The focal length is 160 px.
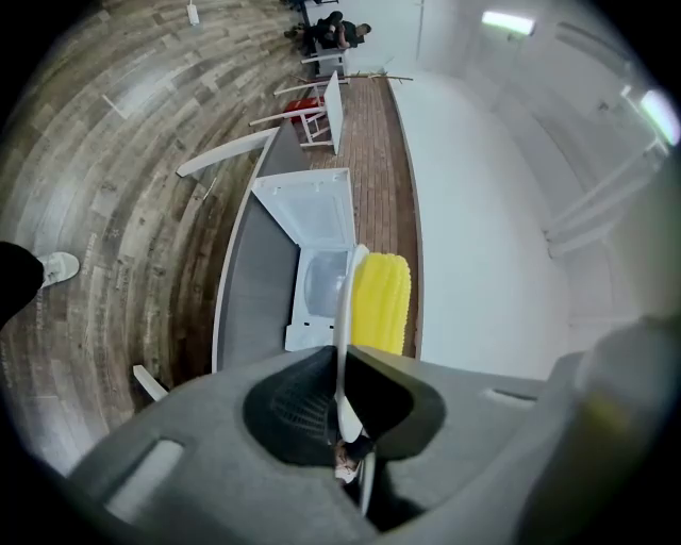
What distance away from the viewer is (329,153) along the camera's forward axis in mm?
1435

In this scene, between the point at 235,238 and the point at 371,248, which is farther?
the point at 371,248

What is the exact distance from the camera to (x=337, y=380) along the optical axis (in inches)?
3.92

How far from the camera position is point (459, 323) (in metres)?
0.840

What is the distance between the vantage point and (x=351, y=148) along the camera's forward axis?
1.422 m

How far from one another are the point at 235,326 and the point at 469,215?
148.4 cm

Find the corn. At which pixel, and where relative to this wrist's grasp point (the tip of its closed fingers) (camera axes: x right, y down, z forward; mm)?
(382,302), offset (28, -25, 25)

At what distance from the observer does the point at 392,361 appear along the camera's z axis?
79 millimetres

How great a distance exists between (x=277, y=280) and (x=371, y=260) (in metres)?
0.464

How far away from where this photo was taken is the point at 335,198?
0.371 meters

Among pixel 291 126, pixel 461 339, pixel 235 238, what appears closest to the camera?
pixel 235 238

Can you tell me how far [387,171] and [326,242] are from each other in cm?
115.6

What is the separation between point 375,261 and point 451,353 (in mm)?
1068

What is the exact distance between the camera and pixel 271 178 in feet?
1.103

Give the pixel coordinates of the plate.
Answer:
[344,318]

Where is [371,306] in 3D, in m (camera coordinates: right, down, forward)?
(0.027, 0.030, 0.134)

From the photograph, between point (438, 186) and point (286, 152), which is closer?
point (286, 152)

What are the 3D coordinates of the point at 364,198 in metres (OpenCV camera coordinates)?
(0.198, -0.603, 1.264)

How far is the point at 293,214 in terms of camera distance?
17.66 inches
